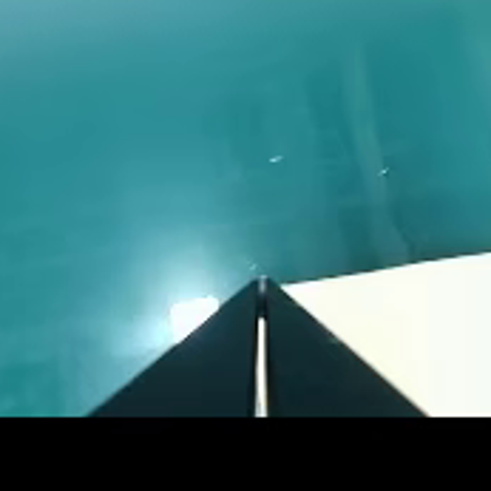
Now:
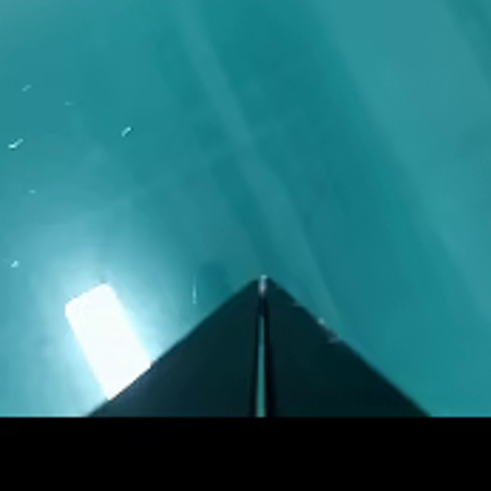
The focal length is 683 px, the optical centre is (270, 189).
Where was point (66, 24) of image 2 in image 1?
[355, 63]
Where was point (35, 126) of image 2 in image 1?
[305, 149]
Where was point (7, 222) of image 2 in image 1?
[260, 231]
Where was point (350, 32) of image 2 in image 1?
out of view
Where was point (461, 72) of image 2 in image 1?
out of view
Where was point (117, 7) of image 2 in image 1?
[406, 58]
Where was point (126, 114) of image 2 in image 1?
[391, 160]
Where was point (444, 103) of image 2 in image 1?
out of view
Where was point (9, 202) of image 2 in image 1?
[266, 214]
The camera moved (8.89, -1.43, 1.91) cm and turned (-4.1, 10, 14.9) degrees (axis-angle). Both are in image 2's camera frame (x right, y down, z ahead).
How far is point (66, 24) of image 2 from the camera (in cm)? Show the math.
In image 1: (355, 63)
Lens distortion: small
With the camera's turn undone = (355, 63) rotated by (4.1, -10, -14.9) degrees = (195, 10)
Parallax in x = 195 - 66 = 129 px
Pixels from centre = 195 - 270 = -75 px
Depth = (focal length × move right - pixels from centre × move ahead) / parallax = (683 × 8.89 - (-75) × 1.91) / 129 = (6071.87 - (-143.25)) / 129 = 6215.12 / 129 = 48.2 cm
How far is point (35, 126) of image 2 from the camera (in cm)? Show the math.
In image 1: (305, 149)
Lens distortion: small
With the camera's turn undone = (305, 149) rotated by (4.1, -10, -14.9) degrees = (168, 107)
Parallax in x = 168 - 35 = 133 px
Pixels from centre = 168 - 270 = -102 px
Depth = (focal length × move right - pixels from centre × move ahead) / parallax = (683 × 8.89 - (-102) × 1.91) / 133 = (6071.87 - (-194.82)) / 133 = 6266.69 / 133 = 47.1 cm
